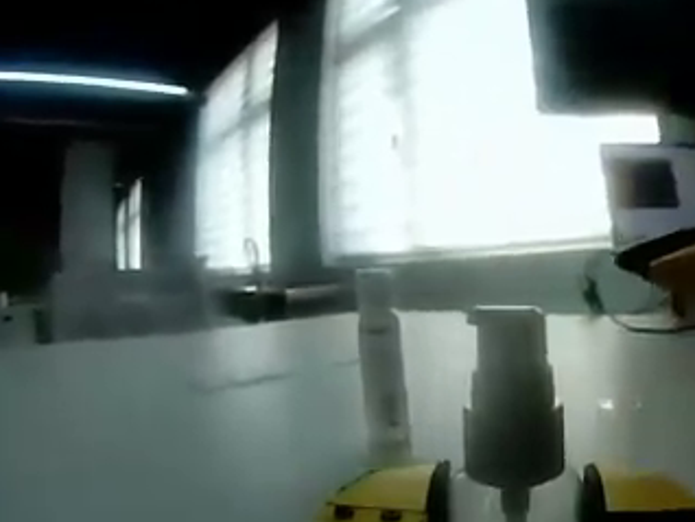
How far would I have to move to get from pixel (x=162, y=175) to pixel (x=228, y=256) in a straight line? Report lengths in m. About 2.401 meters, straight-line.
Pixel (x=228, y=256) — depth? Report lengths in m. Roughly 3.641 meters from the viewpoint.
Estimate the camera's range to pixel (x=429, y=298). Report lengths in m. 1.872 meters from the camera.
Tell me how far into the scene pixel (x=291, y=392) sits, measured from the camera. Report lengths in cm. 49.0 centimeters from the camera.
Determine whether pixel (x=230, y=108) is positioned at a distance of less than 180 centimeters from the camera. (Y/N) N.
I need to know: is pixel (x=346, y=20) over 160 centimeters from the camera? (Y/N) Y.
